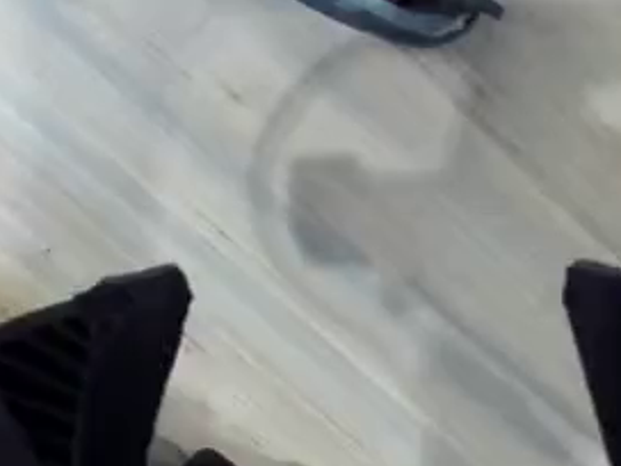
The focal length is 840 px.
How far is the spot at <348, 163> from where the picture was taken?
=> Roughly 44.8 centimeters.
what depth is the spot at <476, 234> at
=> Roughly 45.0 centimeters.
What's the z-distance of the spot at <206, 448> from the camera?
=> Roughly 50.4 centimeters.
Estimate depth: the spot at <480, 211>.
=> Roughly 44.7 centimeters.
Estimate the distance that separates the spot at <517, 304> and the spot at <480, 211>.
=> Roughly 5.8 centimeters.
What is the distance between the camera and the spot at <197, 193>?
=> Roughly 46.2 centimeters.
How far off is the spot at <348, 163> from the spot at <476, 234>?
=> Roughly 8.0 centimeters.
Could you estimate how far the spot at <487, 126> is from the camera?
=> Roughly 43.4 centimeters.
